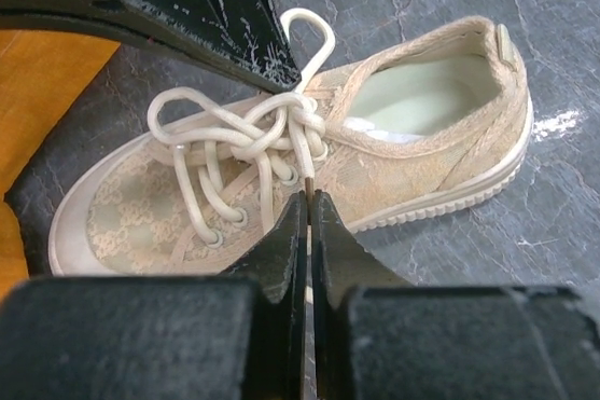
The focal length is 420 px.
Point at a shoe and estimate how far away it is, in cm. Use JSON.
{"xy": [347, 140], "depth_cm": 16.4}
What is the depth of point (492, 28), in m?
0.160
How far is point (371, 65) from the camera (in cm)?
17.9
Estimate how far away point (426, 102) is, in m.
0.204
